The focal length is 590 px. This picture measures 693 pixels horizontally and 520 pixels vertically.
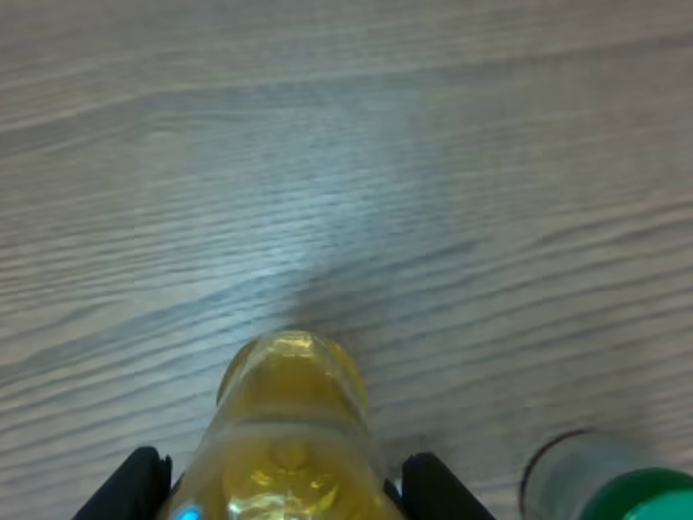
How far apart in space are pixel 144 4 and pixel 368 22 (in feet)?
0.38

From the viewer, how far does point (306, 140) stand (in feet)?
0.97

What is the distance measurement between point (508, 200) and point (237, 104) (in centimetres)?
14.4

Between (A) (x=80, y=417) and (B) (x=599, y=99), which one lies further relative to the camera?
(B) (x=599, y=99)

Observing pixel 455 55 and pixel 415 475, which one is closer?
pixel 415 475

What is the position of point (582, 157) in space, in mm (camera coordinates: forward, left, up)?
(304, -118, 51)

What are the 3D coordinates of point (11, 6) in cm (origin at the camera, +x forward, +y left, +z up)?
(29.2, 17.3, 13.1)

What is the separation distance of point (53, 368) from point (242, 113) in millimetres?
160

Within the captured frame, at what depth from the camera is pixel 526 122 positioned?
0.996 feet

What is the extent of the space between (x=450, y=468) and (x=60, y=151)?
252mm

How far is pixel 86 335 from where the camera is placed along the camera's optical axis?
28.7 cm

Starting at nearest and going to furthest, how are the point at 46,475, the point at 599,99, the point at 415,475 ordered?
the point at 415,475
the point at 46,475
the point at 599,99

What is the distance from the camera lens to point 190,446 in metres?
0.29

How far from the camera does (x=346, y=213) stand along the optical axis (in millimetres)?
297

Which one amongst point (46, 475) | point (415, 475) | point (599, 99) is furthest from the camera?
point (599, 99)

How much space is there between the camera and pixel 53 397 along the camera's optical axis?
0.28m

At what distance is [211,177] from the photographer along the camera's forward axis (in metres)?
0.29

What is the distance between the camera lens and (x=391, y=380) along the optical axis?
11.59 inches

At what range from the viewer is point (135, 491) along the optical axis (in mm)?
75

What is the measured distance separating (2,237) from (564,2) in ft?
1.01

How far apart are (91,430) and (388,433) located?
0.15 meters

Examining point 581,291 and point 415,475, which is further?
point 581,291

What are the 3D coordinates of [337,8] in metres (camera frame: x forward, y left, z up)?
(0.301, 0.005, 0.128)
